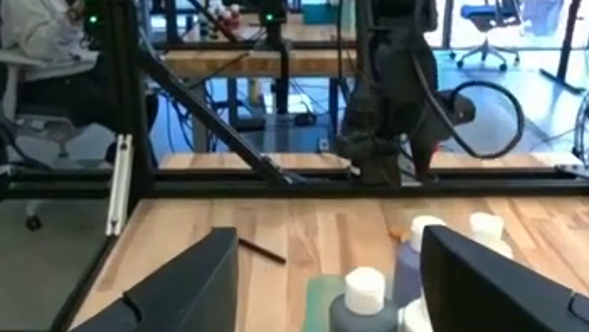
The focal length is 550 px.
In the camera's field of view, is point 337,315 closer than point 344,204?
Yes

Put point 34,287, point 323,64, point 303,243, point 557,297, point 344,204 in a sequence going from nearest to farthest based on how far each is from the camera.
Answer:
point 557,297, point 303,243, point 344,204, point 323,64, point 34,287

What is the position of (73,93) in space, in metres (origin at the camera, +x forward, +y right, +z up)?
(2.197, -0.893, 0.293)

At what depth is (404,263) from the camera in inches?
17.89

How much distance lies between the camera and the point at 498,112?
381.2cm

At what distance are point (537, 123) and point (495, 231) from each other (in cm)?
344.1

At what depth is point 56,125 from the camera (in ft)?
7.359

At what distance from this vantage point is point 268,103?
3.454 metres

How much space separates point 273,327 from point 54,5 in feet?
5.961

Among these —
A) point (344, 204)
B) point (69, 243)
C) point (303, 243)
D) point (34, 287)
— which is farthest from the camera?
point (69, 243)

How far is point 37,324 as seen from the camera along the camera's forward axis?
5.992 ft

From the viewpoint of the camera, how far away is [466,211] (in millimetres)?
818

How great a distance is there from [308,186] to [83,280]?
0.357m

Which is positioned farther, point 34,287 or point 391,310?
point 34,287

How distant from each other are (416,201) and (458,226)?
0.091m

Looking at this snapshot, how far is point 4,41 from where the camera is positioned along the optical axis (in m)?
2.014

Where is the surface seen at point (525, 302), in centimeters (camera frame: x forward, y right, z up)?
(7.4, 3.1, -1.8)

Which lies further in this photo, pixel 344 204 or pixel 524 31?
pixel 524 31

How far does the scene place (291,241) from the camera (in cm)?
74.3

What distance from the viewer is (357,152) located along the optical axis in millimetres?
674

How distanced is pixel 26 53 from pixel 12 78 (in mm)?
128

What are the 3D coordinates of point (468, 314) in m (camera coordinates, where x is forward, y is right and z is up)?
(0.087, 0.028, -0.023)

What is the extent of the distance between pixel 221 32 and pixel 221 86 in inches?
42.19
